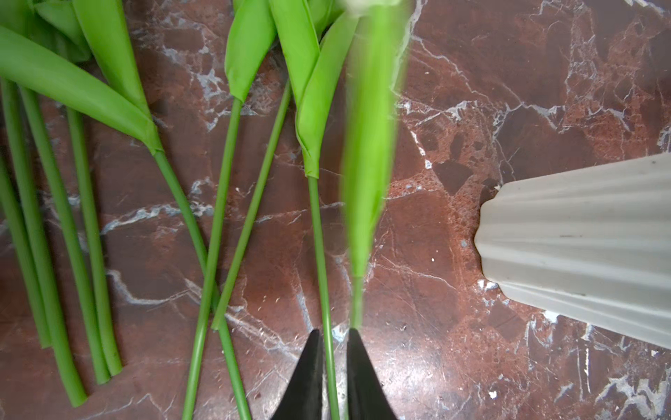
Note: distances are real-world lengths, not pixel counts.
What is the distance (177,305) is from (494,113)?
24.6 cm

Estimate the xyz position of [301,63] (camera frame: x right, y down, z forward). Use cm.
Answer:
(-1.8, -7.2, 12.4)

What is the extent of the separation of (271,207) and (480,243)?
0.143 m

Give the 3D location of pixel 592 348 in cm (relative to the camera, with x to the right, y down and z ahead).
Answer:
(21.0, 10.6, 19.0)

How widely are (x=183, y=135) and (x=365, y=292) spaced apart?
0.453ft

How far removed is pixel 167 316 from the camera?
0.410 feet

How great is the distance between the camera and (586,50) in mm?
209

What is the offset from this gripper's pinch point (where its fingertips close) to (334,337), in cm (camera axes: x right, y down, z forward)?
(0.1, 2.3, 5.0)

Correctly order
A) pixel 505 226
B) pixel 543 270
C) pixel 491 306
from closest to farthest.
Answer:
pixel 543 270 < pixel 505 226 < pixel 491 306

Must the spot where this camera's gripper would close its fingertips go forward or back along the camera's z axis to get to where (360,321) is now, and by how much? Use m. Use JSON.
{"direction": "forward", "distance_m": 0.054}

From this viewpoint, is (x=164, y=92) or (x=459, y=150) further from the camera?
(x=459, y=150)

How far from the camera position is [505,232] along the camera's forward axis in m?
0.146

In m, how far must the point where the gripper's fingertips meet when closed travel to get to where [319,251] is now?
0.055

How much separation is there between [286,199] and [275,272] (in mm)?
41

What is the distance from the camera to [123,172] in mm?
124

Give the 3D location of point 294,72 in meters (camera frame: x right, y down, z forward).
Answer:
(-0.021, -0.067, 0.124)

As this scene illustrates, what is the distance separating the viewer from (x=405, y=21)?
169 millimetres

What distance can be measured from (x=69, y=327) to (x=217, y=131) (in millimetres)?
117

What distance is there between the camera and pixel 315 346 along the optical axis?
0.082 m

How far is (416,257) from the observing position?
0.524 feet

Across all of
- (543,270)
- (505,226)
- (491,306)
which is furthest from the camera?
(491,306)

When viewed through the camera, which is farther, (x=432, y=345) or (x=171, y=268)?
(x=432, y=345)

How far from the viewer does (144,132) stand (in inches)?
4.63

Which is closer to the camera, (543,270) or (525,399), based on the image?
(543,270)

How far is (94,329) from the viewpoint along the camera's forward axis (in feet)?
0.375

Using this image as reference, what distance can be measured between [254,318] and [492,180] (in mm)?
188

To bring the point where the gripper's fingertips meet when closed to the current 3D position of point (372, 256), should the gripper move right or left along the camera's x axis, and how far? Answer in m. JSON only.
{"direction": "right", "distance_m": 0.026}
